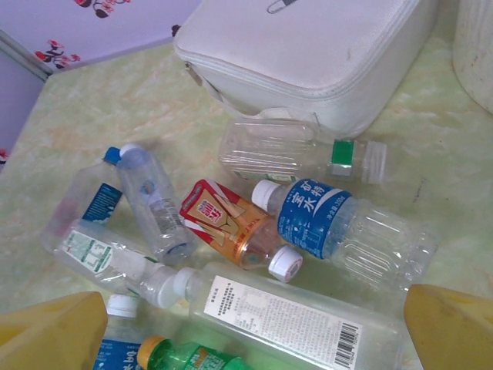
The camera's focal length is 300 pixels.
The ribbed cream bin at column 473, row 44 is the goal: which vertical direction on screen gets the blue label at column 312, row 203 there?
up
Which horizontal direction does the blue label at column 312, row 203 take toward the yellow cap at column 148, row 346 in this image, right or left?
left
Based on this camera view, which vertical direction (up or down) moves the gripper toward the yellow cap at column 148, row 346?
down
